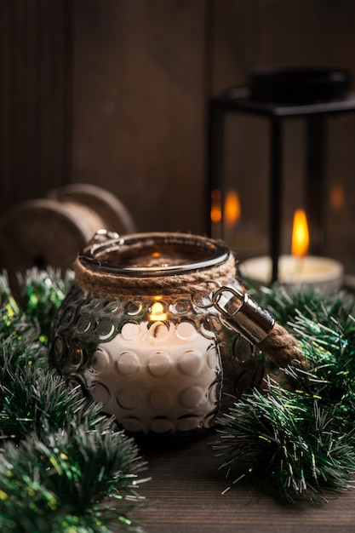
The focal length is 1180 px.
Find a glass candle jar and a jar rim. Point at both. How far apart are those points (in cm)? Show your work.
Glass candle jar: pixel (151, 331), depth: about 52.4 cm
Jar rim: pixel (151, 255), depth: about 58.8 cm
Difference across the image: about 3.5 cm
Depth difference = 58.8 - 52.4 = 6.4 cm
Distance = sqrt(difference across the image^2 + depth difference^2) = sqrt(3.5^2 + 6.4^2) = 7.3 cm
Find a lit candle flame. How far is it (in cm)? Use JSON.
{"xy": [300, 234], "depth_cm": 84.2}
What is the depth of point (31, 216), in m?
0.87
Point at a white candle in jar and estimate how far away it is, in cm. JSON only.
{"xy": [158, 374], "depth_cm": 52.0}
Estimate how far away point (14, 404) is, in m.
0.51
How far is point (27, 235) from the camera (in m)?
0.87
